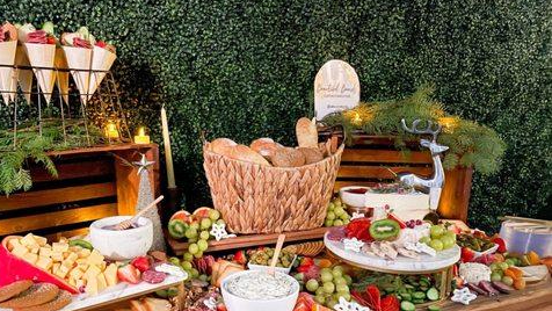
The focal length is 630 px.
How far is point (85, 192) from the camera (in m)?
1.429
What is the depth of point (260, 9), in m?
1.704
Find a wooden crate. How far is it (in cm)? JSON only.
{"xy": [60, 200], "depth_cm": 138.7}
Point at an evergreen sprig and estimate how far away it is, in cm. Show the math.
Position in the image: (427, 109)
Opposite edges: (325, 118), (503, 151)
Size in pixels = √((503 - 325)² + (151 - 118)²) = 181 px
Physical size ≈ 46.8 cm
Depth = focal length × physical size / size in pixels = 630 × 46.8 / 181 = 162.9 cm
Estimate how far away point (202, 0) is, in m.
1.631
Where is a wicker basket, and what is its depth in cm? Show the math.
Position in the image: (270, 193)
Opposite edges: (211, 190), (331, 196)
Size in pixels = √((331 - 211)² + (196 - 190)²) = 120 px
Physical size ≈ 26.9 cm
Depth = focal length × physical size / size in pixels = 630 × 26.9 / 120 = 141.2 cm
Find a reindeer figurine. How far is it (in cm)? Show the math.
Position in the image: (436, 153)
Opposite edges: (420, 120), (431, 209)
Size in pixels = √((431 - 420)² + (209 - 120)²) = 90 px
Physical size ≈ 21.6 cm
Depth = focal length × physical size / size in pixels = 630 × 21.6 / 90 = 151.2 cm
